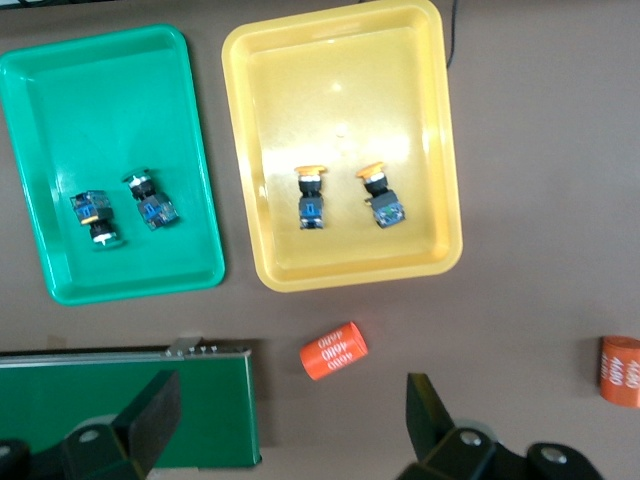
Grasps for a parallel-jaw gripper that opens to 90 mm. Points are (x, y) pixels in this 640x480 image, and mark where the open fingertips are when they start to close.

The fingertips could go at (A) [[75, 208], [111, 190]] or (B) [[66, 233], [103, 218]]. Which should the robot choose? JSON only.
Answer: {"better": "A", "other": "finger_hits_object"}

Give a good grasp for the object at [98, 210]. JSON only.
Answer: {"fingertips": [[91, 187], [111, 249]]}

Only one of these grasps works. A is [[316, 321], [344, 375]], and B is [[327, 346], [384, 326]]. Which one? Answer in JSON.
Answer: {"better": "A", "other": "finger_hits_object"}

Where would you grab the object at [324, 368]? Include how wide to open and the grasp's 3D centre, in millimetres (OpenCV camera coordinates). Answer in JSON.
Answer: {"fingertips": [[309, 332], [357, 361]], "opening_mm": 78, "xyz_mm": [14, 144, 529]}

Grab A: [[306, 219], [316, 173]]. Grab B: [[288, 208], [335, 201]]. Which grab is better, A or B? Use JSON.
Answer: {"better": "B", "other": "too_narrow"}

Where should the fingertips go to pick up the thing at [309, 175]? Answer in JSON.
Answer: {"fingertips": [[293, 197], [330, 196]]}

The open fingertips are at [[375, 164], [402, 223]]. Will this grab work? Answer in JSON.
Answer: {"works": true}

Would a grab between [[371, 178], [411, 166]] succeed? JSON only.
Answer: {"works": false, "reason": "finger_hits_object"}

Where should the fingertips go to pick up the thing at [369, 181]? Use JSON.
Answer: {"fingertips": [[361, 205], [401, 189]]}

